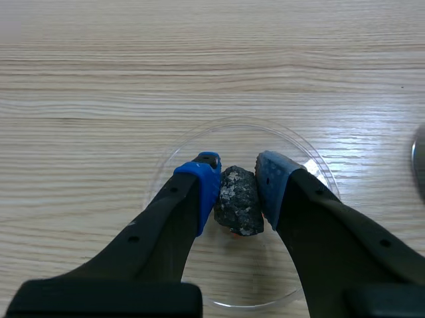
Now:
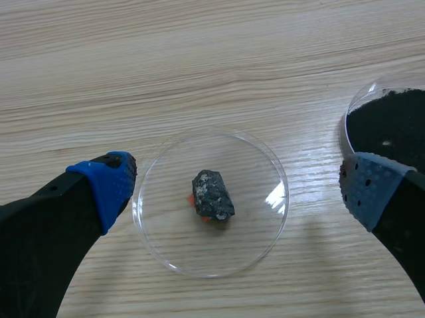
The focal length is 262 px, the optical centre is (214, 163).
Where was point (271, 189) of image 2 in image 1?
hidden
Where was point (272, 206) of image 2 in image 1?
hidden
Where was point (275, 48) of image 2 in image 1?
[341, 30]
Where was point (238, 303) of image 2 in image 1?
out of view
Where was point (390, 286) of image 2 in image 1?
out of view
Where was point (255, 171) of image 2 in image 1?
hidden
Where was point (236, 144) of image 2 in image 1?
[281, 145]
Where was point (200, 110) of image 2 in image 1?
[240, 95]
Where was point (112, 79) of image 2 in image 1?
[137, 40]
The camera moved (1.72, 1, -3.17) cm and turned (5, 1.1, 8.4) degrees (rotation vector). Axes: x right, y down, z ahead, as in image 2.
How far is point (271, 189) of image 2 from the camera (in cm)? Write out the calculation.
Match in image 1: hidden, so can't triangulate
Depth by eye: about 15.7 cm
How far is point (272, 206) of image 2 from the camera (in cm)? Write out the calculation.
Match in image 1: hidden, so can't triangulate
Depth by eye: about 15.2 cm
